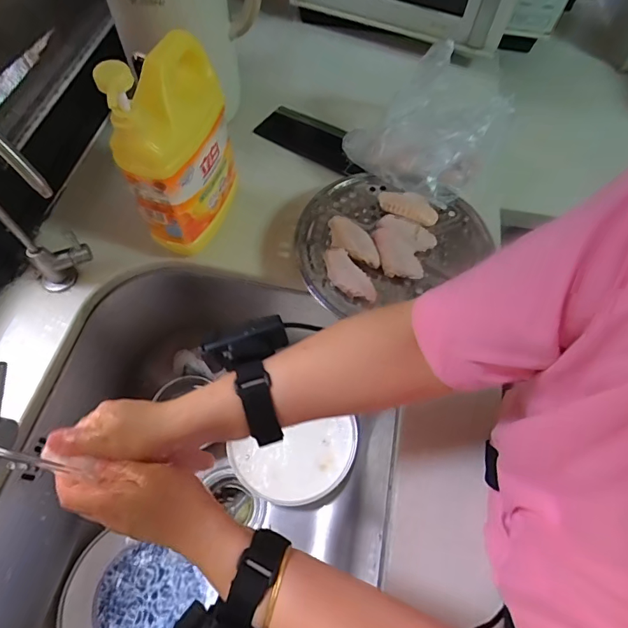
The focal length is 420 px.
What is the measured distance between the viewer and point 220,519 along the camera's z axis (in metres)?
0.308

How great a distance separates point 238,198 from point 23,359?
335 millimetres

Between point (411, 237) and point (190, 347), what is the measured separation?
0.410 metres

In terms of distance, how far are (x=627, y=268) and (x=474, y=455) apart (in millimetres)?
310

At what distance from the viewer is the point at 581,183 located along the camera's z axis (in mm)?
823

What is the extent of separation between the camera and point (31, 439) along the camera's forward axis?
19.04 inches

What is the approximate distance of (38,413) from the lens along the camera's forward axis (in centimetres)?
48.0

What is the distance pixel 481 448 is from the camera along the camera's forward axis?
46.1 cm

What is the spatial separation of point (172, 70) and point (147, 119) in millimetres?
59

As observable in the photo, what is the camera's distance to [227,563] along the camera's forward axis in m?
0.291

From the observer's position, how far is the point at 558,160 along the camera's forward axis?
0.773 metres

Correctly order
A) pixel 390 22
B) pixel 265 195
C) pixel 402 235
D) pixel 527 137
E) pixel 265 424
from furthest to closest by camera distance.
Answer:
pixel 390 22
pixel 527 137
pixel 265 195
pixel 402 235
pixel 265 424

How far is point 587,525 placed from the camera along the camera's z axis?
0.872ft

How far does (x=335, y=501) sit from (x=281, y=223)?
1.396ft

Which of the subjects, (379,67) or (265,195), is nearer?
(265,195)

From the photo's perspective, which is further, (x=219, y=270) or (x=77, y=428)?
(x=219, y=270)

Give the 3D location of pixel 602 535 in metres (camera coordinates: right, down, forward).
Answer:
(0.172, 0.132, 0.251)

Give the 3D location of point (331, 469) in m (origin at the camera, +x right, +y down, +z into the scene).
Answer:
(0.028, 0.244, 0.665)

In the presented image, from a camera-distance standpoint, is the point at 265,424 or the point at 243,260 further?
the point at 243,260

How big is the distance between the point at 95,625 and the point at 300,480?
321 mm

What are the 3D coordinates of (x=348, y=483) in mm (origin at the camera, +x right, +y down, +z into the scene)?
(53, 261, 650)

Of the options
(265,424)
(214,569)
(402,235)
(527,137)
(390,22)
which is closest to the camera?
(214,569)

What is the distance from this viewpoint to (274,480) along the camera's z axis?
64.9cm
